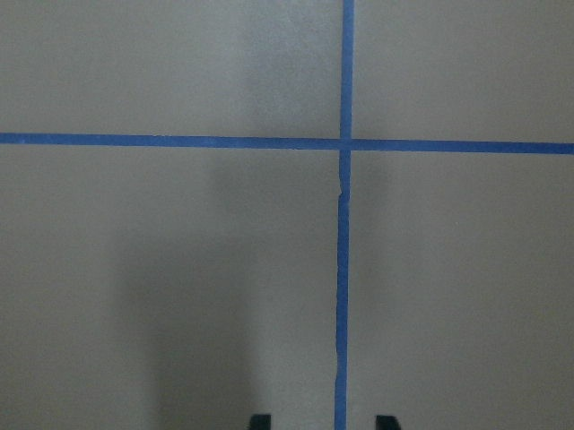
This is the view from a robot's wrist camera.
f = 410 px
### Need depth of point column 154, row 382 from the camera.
It's roughly 36.3 cm from the lens.

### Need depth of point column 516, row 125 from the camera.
It's roughly 37.3 cm from the lens.

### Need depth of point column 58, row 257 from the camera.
It's roughly 36.8 cm from the lens.

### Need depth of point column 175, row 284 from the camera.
It's roughly 36.7 cm from the lens.

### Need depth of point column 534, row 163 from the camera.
It's roughly 37.1 cm from the lens.

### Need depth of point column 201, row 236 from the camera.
It's roughly 36.9 cm from the lens.

